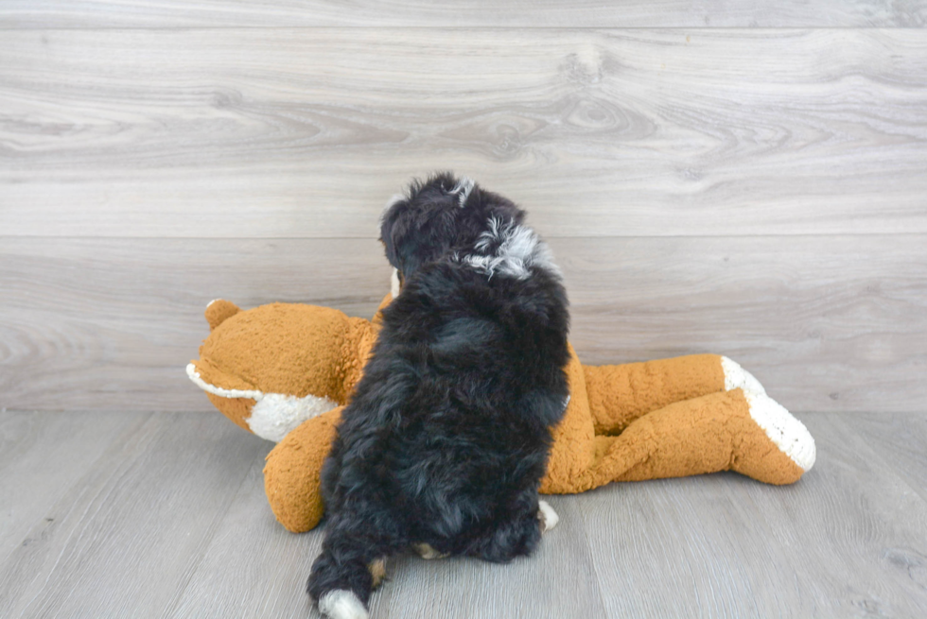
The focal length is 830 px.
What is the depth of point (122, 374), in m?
1.01
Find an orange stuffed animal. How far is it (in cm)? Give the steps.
Position in the image: (588, 442)
Edges: (191, 376), (811, 438)
Size in the image = sqrt((811 - 191)^2 + (438 - 376)^2) = 623 px
True size: about 62.0 cm
Depth = focal length * true size / size in the image = 830 * 62.0 / 623 = 82.6 cm
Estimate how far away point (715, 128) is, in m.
0.92
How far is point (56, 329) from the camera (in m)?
0.99
